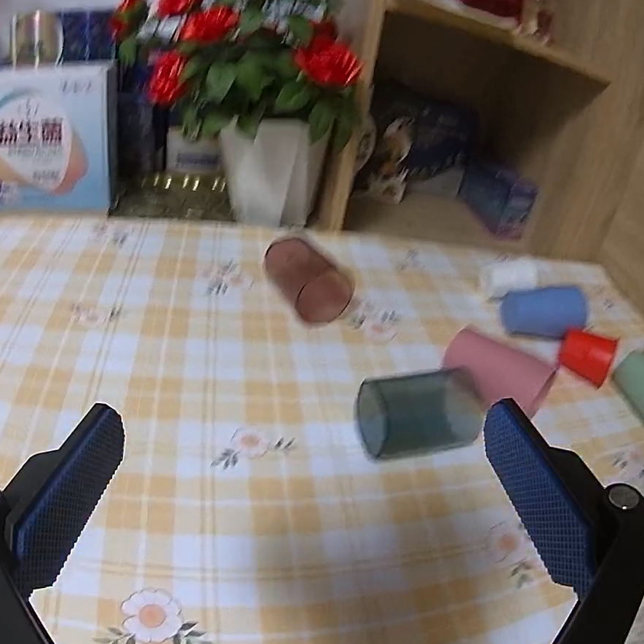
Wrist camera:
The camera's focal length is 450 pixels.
Q1. If the image is given a quarter turn clockwise, would the white flowerpot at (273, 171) end up above or below the red cup at (589, 355)?
A1. Above

Q2. As the camera sees it, on which side, right or left, is the brown cup at (310, 282) free to be touched without a sideways swipe also catching the pink cup at (504, 371)?
A2. Left

Q3. If a level laser beam moves upward across the image from its bottom, which of the white flowerpot or the brown cup at (310, 282) does it cross first?
A3. The brown cup

Q4. If a scanner bar swept this photo starting at its right side, which would it pass over sooner, the red cup at (589, 355) or the white flowerpot?
A4. The red cup

Q5. If a cord tied at the lens exactly reached the pink cup at (504, 371), would it be too short for the white flowerpot?
A5. Yes

Q6. Measuring in pixels up from the bottom edge of the photo, is the white flowerpot at a lesser height than the brown cup at (310, 282)?
A6. No

